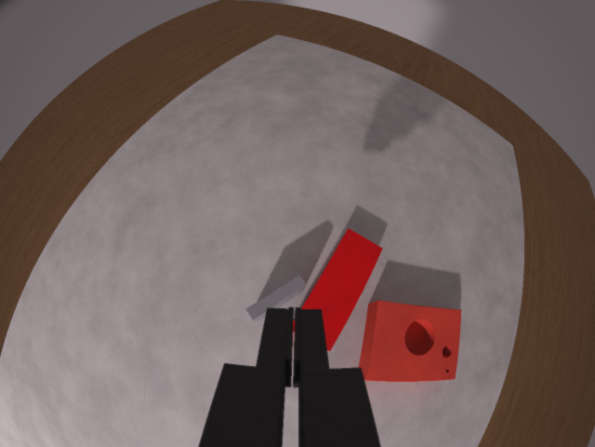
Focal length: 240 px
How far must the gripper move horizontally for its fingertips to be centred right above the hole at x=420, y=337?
136 millimetres
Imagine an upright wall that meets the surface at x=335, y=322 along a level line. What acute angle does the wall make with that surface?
90°
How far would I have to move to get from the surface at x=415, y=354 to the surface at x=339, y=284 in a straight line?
117 millimetres
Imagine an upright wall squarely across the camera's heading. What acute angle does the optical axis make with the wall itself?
26°
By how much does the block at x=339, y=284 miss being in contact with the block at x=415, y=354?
18 millimetres
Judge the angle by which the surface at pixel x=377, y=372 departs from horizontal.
0°
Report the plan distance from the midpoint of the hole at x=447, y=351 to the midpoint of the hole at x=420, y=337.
41 millimetres
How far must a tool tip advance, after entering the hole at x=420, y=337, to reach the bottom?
22 millimetres
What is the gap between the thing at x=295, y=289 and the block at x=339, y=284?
8 millimetres
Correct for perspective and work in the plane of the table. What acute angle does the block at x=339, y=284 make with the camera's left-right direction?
59°
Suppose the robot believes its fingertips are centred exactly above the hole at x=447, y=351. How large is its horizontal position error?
175 millimetres
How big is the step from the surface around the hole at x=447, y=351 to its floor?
15 millimetres
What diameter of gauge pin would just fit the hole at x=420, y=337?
38 millimetres
